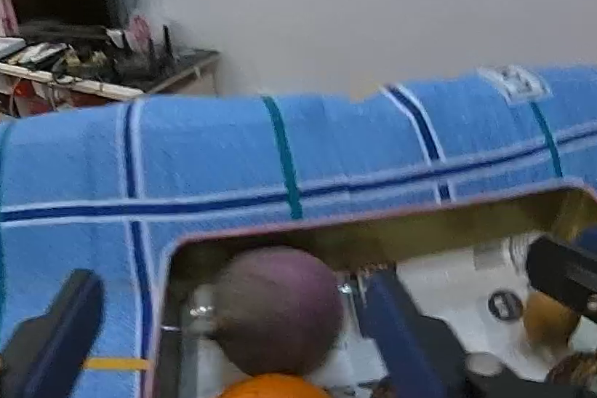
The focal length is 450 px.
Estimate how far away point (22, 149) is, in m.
0.231
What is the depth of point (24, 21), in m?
1.909
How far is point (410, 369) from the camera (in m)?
0.079
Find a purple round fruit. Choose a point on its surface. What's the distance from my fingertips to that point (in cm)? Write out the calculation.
Where the fingertips would meet: pixel (231, 277), depth ~ 13.1 cm
Purple round fruit: pixel (275, 298), depth ~ 14.1 cm
Ahead = object depth - fingertip depth = 14.1 - 13.1 = 1.0 cm
Right of the fingertips ~ 1.4 cm
Down from the fingertips ~ 1.0 cm
Straight-line distance = sqrt(ahead**2 + right**2 + down**2) = sqrt(1.0**2 + 1.4**2 + 1.0**2) = 2.0 cm
